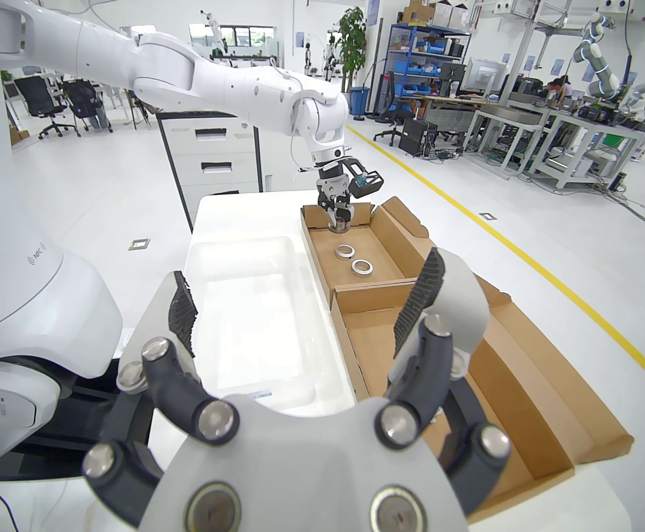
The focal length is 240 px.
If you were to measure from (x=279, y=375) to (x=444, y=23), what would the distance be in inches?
247.69

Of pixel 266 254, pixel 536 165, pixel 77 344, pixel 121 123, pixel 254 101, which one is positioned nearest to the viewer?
pixel 77 344

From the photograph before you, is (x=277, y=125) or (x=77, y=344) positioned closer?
(x=77, y=344)

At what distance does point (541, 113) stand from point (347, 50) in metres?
3.70

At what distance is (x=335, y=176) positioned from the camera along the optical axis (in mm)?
547

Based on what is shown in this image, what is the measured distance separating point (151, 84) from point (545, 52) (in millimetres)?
5604

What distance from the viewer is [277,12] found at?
15.155 ft

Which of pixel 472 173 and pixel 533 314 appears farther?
pixel 472 173

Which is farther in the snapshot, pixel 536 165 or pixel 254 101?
pixel 536 165

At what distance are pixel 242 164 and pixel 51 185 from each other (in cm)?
259.4

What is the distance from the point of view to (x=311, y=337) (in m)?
0.44

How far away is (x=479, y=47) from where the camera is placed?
168.05 inches

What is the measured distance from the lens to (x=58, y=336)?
32.6cm

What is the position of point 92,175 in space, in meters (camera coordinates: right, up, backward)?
(-2.269, 0.842, -2.476)

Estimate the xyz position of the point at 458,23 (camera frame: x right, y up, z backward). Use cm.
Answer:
(276.9, 429.1, -412.0)

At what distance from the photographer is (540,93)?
3381 millimetres

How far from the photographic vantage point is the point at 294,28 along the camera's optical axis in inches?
188.45

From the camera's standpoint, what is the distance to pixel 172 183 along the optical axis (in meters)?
2.36

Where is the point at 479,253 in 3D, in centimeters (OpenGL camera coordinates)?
(130.3, 1.8, -181.2)

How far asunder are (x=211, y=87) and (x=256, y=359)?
1.565ft

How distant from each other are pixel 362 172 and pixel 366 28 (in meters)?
6.31

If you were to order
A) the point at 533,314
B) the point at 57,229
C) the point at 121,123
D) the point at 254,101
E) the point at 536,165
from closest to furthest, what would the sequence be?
the point at 254,101 → the point at 533,314 → the point at 57,229 → the point at 536,165 → the point at 121,123

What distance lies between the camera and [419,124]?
335.8 cm
